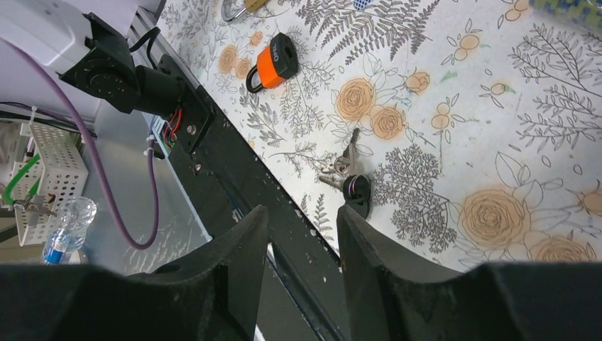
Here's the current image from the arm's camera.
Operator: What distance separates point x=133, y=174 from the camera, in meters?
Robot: Around 0.545 m.
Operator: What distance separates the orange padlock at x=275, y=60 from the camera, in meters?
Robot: Around 0.315 m.
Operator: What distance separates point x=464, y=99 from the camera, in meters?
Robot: Around 0.222 m.
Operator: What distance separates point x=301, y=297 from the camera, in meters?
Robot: Around 0.289 m.
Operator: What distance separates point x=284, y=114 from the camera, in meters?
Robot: Around 0.332 m.
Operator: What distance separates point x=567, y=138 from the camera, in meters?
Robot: Around 0.183 m.
